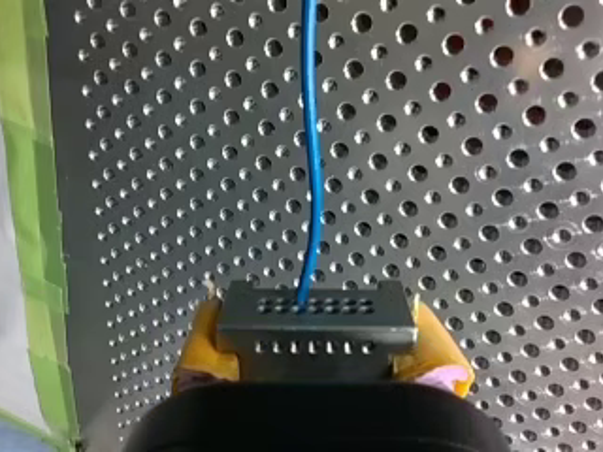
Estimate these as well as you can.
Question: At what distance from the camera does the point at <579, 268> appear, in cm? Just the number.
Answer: 26.5

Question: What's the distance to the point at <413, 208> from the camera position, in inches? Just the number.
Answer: 11.3

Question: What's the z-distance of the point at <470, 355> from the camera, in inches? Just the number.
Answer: 12.4

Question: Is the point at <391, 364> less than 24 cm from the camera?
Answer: yes

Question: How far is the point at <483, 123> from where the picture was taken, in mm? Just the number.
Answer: 249

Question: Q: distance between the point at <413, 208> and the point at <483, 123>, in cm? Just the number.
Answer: 5.7

